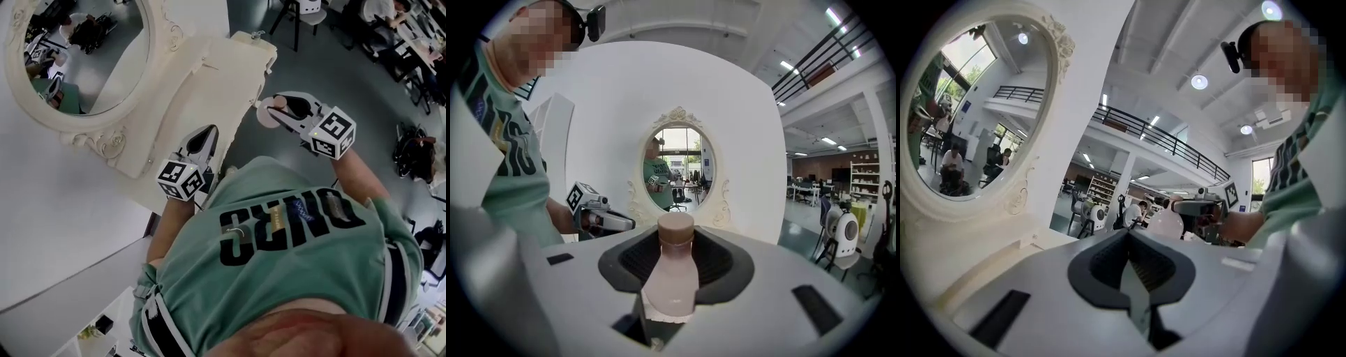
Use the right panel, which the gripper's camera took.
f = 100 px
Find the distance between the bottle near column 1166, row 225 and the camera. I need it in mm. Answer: Approx. 202mm
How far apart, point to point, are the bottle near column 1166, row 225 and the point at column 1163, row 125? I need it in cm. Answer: Approx. 575.4cm
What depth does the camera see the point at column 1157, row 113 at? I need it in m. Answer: Approx. 4.444m
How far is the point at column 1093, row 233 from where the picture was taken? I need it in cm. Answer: Approx. 143.6cm
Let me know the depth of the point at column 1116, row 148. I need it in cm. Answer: Approx. 313.8cm
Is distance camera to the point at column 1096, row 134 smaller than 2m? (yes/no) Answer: No
